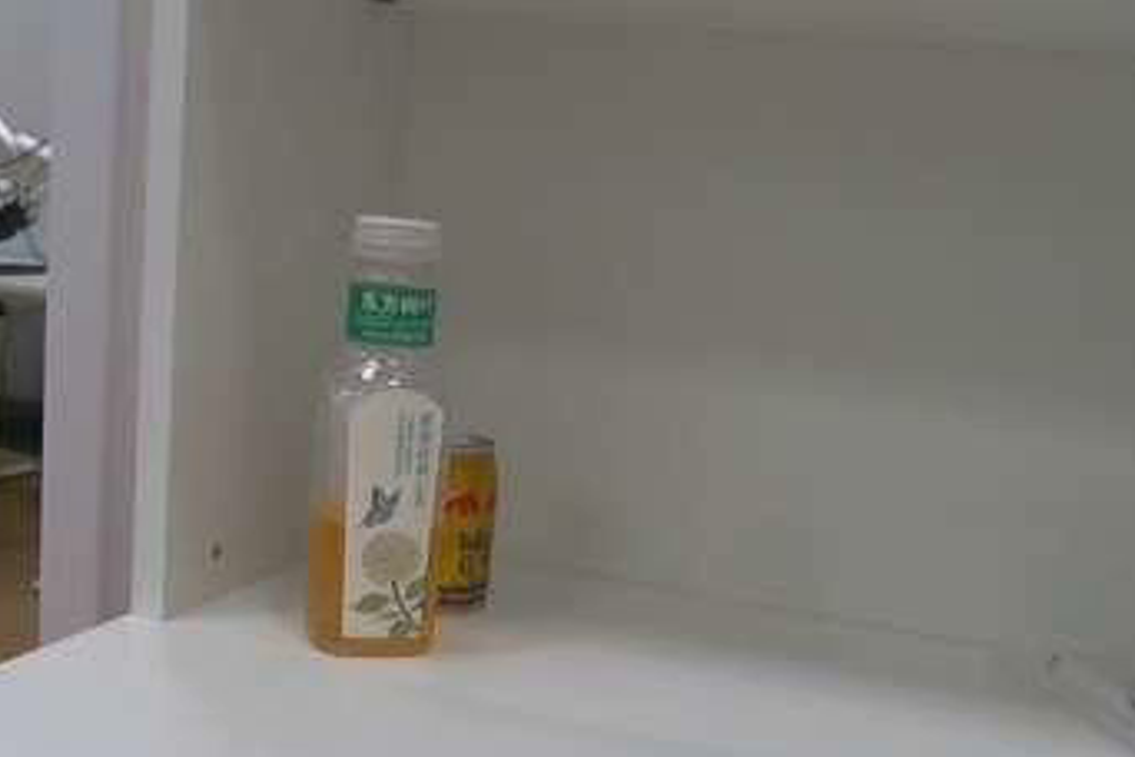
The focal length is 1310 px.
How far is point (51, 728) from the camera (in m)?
0.50
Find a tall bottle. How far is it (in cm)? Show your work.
Location: (376, 426)
Opposite edges: (369, 656), (388, 218)
Apparent size = sqrt((388 - 369)^2 + (656 - 218)^2) = 438 px
Physical size ≈ 20.2 cm
Depth = focal length * physical size / apparent size = 1310 * 20.2 / 438 = 60.4 cm
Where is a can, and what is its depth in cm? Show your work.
Location: (472, 463)
Opposite edges: (458, 607), (474, 435)
Apparent size = sqrt((474 - 458)^2 + (607 - 435)^2) = 173 px
Physical size ≈ 9.3 cm
Depth = focal length * physical size / apparent size = 1310 * 9.3 / 173 = 70.4 cm
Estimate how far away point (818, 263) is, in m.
0.74
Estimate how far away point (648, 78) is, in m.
0.75
